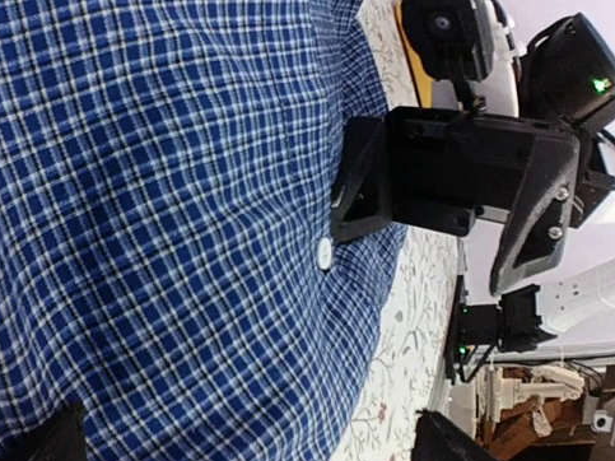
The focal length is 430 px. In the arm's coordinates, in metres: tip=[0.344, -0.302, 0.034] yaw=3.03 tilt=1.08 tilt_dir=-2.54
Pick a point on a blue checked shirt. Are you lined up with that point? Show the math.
Blue checked shirt: pixel (94, 108)
Spot straight below the gripper: (175, 420)
Error right in the image ≈ -0.028 m
Error up in the image ≈ 0.078 m
Image right, in the arm's axes = (cos(yaw), sin(yaw)) = (cos(3.03), sin(3.03)) = (-0.994, 0.111)
Image up, in the arm's axes = (-sin(yaw), cos(yaw)) = (-0.111, -0.994)
Move = error right * image right + error up * image up = -0.028 * (-0.994, 0.111) + 0.078 * (-0.111, -0.994) = (0.019, -0.081) m
New position = tip + move = (0.344, -0.302) + (0.019, -0.081) = (0.363, -0.383) m
Length of the move = sqrt(0.019^2 + (-0.081)^2) = 0.083 m
Lined up (within 0.02 m)? 0.083 >= 0.02, so no
